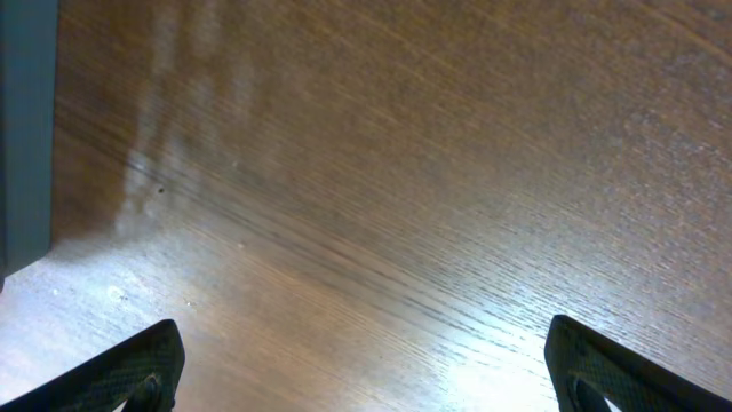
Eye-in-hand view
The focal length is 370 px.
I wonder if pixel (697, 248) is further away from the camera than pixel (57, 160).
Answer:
Nope.
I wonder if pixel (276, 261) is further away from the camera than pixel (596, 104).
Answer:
Yep.
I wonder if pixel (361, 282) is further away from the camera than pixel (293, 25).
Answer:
Yep.
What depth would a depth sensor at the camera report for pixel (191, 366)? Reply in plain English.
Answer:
It's 254 mm away.
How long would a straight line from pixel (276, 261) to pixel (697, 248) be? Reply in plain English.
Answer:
approx 194 mm
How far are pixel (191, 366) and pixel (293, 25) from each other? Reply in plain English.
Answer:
It comes to 230 mm.
